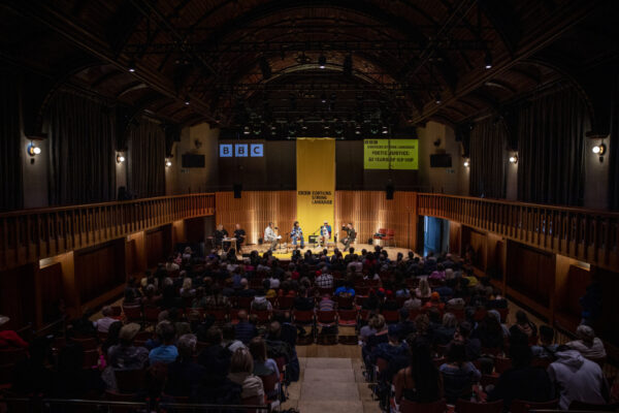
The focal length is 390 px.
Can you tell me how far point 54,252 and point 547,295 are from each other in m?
12.6

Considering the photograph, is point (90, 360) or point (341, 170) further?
point (341, 170)

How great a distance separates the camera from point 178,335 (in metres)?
5.64

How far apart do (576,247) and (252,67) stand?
14.5 metres

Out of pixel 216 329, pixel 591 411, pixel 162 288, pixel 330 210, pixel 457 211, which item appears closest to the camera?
pixel 591 411

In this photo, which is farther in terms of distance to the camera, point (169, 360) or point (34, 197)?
point (34, 197)

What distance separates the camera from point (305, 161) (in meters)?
19.5

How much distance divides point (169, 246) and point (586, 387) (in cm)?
1682

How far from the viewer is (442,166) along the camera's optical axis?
18.5 meters

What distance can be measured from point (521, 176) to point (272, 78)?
1387 cm

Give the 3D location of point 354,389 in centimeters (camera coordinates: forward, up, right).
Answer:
(588, -274, 67)

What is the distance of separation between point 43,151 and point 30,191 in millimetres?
1135

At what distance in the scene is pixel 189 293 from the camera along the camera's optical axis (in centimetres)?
860

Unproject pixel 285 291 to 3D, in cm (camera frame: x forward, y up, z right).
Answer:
(899, -195, -56)

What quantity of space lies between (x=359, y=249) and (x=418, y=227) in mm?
3164

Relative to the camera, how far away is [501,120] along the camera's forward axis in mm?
13297

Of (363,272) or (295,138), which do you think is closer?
(363,272)

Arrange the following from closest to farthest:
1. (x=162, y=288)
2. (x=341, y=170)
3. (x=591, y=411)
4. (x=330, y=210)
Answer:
(x=591, y=411) → (x=162, y=288) → (x=330, y=210) → (x=341, y=170)

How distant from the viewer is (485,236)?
584 inches

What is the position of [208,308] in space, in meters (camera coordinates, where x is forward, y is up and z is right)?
(7.73, -2.00, -1.98)

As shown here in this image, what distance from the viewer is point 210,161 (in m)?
21.4

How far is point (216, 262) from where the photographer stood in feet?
40.0

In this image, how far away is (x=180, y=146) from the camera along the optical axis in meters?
19.3
